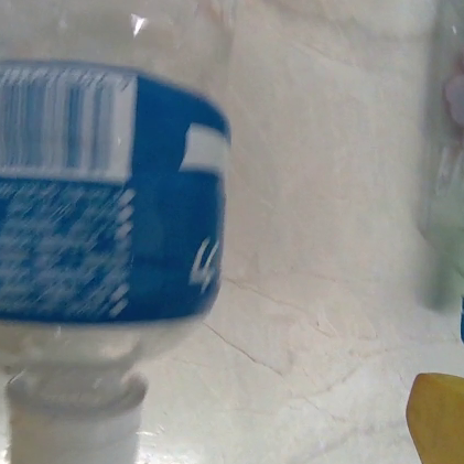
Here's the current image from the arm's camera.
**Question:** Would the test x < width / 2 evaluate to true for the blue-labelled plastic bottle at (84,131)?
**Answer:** yes

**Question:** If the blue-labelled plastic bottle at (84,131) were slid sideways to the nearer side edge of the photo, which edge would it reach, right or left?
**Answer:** left

